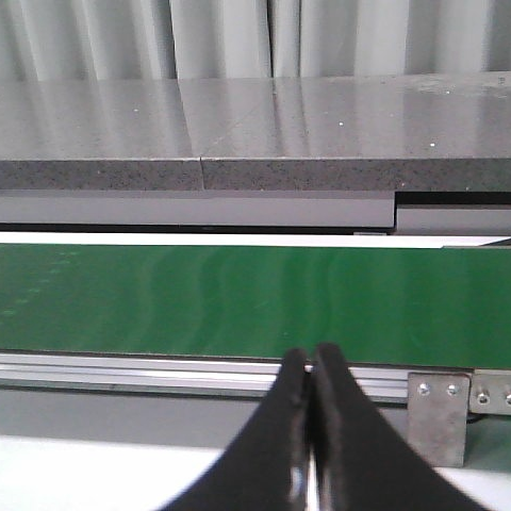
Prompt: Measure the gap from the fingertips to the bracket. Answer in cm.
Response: Approximately 19.2 cm

